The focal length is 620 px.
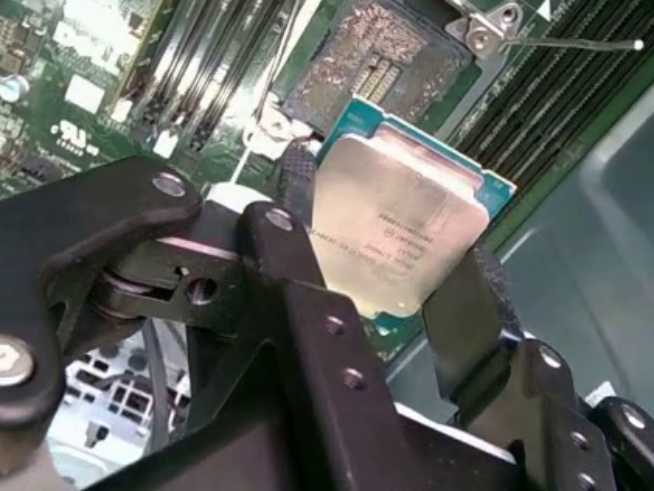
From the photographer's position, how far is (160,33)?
0.23 meters

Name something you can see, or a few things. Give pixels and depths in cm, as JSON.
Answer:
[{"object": "cpu", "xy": [400, 222], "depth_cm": 14.6}]

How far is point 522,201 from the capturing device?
0.876 feet

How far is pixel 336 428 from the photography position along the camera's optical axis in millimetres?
68

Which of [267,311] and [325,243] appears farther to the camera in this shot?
[325,243]

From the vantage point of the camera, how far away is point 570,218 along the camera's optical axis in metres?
0.25

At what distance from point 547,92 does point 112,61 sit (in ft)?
0.56

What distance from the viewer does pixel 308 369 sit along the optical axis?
0.248 feet

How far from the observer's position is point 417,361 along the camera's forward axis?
0.991ft

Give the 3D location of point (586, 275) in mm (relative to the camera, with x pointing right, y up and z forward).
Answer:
(94, -11, 222)

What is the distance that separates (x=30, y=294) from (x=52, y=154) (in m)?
0.22

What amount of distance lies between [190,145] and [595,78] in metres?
0.16

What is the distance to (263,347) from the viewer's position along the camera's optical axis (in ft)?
0.29

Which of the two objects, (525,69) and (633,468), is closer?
(633,468)

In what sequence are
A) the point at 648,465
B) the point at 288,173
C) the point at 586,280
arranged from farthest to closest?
the point at 586,280 > the point at 288,173 > the point at 648,465

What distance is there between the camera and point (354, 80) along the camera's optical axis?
241 millimetres

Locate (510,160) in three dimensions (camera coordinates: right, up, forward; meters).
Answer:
(0.076, 0.035, 0.256)

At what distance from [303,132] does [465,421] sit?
0.512 feet
